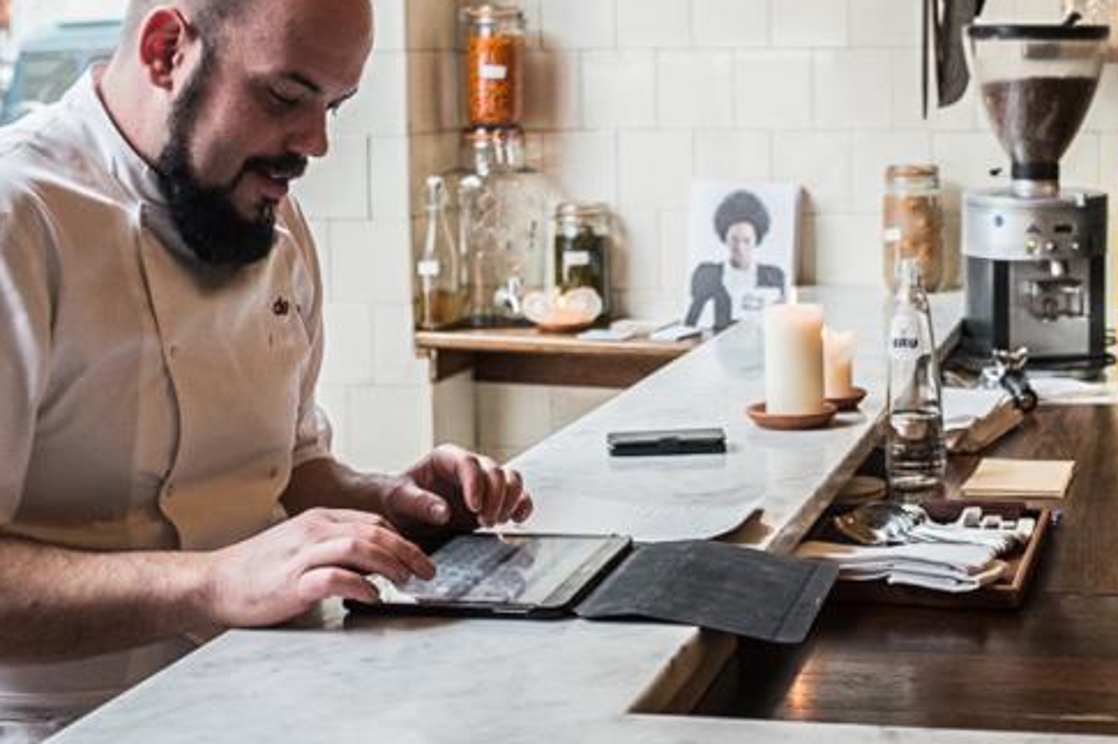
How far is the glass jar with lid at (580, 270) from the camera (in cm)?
430.5
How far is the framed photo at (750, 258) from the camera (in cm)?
424.6
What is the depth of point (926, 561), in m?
2.121
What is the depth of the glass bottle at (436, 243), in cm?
427.0
